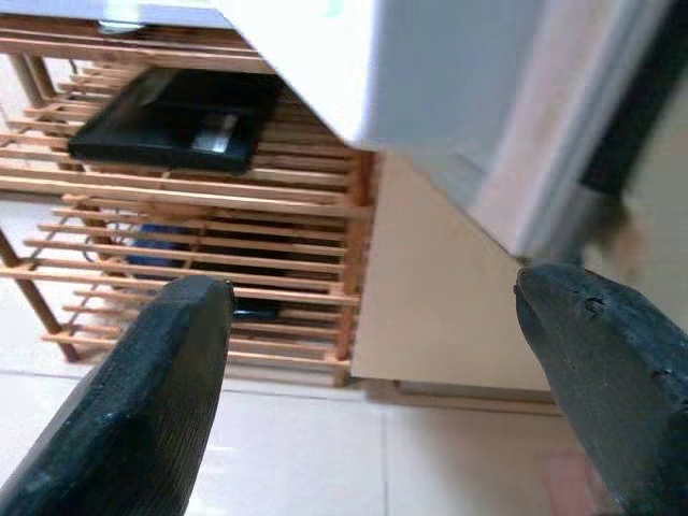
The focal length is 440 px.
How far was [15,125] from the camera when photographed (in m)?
0.718

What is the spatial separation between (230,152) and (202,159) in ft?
0.137

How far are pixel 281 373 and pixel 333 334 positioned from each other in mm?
143

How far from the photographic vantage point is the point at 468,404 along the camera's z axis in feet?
2.904

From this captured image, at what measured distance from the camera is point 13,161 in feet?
2.257

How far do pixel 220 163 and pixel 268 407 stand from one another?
0.499 m

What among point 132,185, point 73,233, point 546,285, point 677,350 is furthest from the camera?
point 73,233

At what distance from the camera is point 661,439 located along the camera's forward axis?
0.060m

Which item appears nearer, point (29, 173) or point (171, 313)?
point (171, 313)

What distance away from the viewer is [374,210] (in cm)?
57.3

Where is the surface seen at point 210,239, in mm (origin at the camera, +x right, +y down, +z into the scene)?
(-257, -27, 837)

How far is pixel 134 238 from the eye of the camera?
2.766ft

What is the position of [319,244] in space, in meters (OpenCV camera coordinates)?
(-0.045, -0.016, 0.840)

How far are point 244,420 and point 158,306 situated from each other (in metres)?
0.843

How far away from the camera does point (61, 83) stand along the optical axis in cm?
79.5

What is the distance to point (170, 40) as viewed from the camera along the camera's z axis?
482 millimetres

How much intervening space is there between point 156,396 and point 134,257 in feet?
2.982

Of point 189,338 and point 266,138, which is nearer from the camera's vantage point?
point 189,338

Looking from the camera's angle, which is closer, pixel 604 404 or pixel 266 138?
pixel 604 404

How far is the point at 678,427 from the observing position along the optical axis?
5.7 centimetres

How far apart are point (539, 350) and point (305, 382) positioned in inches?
33.80

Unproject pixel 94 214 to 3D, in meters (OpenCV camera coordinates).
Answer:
(-0.468, -0.072, 0.810)

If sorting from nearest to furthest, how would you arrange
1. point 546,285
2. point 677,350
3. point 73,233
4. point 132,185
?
point 677,350 → point 546,285 → point 132,185 → point 73,233
